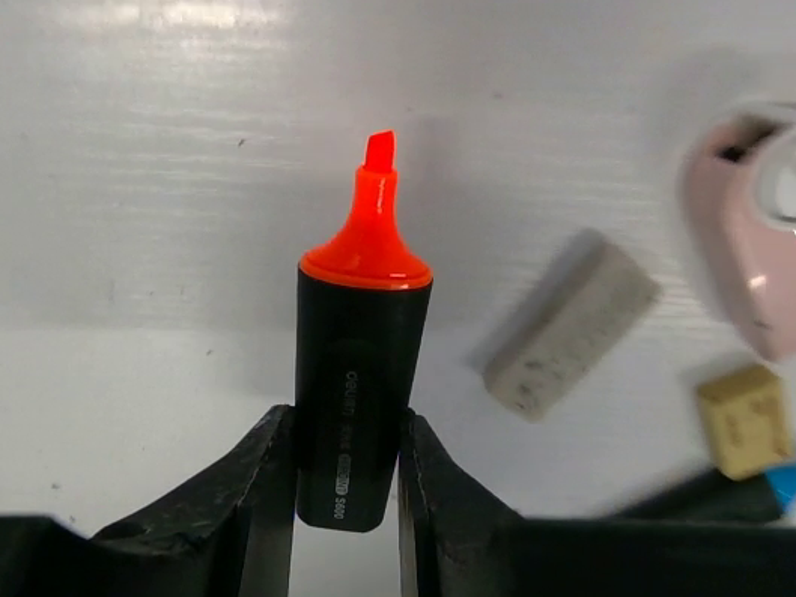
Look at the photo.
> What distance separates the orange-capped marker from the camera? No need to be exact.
roughly 12 cm
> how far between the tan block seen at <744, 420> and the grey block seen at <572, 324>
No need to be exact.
roughly 7 cm
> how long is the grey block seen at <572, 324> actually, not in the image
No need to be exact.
roughly 5 cm
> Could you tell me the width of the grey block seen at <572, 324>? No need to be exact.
roughly 2 cm
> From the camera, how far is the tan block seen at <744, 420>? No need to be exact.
roughly 18 cm
